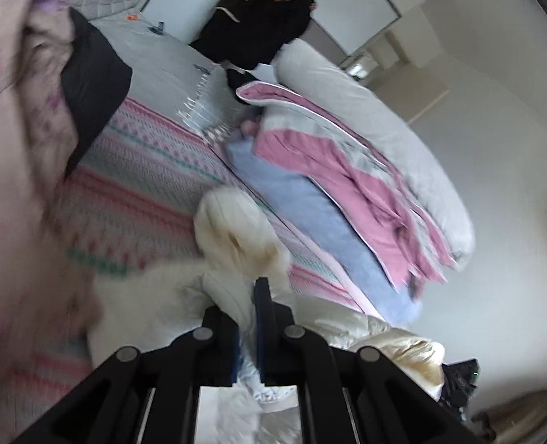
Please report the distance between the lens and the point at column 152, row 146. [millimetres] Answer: about 466 mm
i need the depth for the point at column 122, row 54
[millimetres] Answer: about 560 mm
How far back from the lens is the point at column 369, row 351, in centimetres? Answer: about 6.9 cm
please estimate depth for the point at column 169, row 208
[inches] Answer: about 16.2 in
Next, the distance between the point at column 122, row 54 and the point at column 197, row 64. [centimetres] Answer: about 46.3 cm
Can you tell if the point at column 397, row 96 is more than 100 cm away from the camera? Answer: yes
